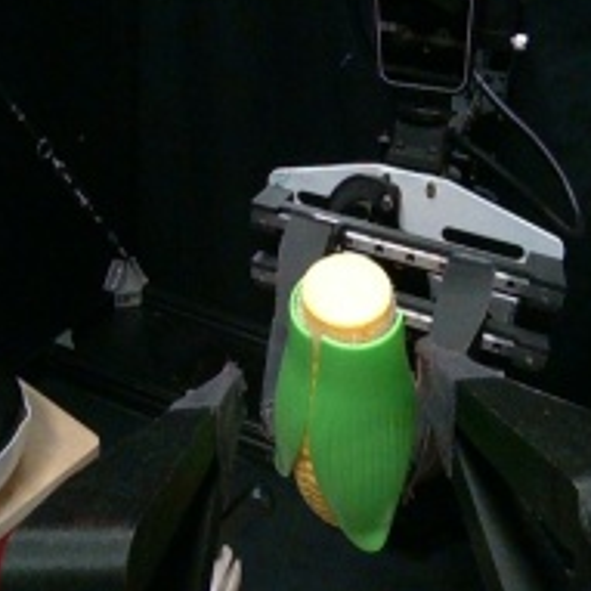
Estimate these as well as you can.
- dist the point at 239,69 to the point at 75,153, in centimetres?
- 23 cm
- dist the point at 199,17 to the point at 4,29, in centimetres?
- 22 cm
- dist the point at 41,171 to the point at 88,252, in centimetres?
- 11 cm
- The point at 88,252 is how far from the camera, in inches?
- 27 in
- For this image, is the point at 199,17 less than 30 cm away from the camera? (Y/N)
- N
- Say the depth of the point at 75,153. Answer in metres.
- 0.64 m
